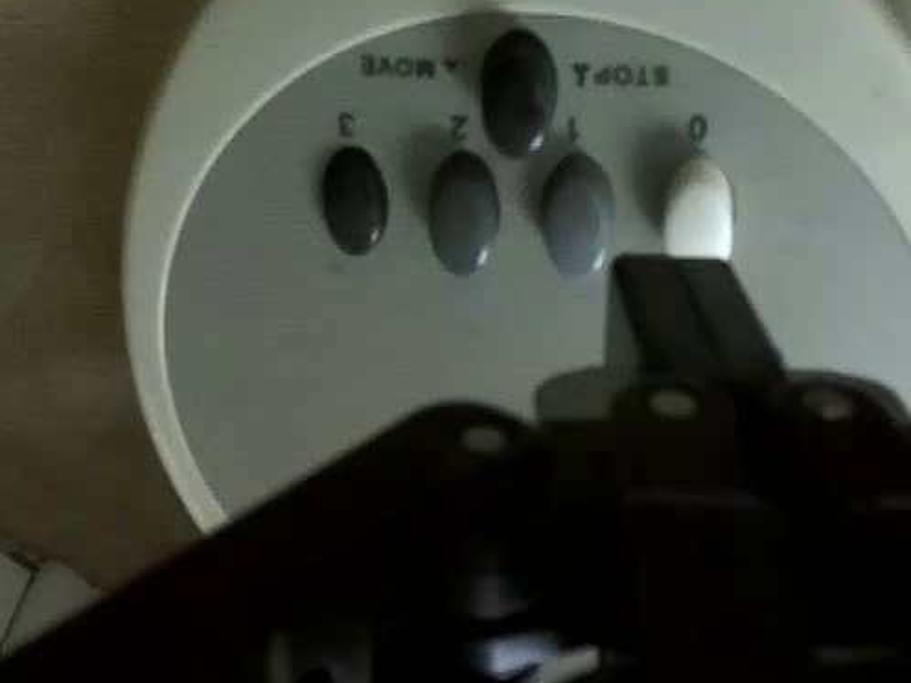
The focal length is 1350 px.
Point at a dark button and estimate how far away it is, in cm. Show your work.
Pixel: (521, 69)
Edge pixels: (518, 28), (518, 157)
Apparent size = 157 − 28 = 129 px
Actual size ≈ 1.8 cm
Depth = focal length × actual size / apparent size = 1350 × 1.8 / 129 = 18.8 cm
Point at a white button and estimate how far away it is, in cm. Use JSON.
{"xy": [700, 207], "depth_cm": 19.5}
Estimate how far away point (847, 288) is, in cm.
20.3
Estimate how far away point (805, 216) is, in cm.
19.9
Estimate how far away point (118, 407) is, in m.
1.383
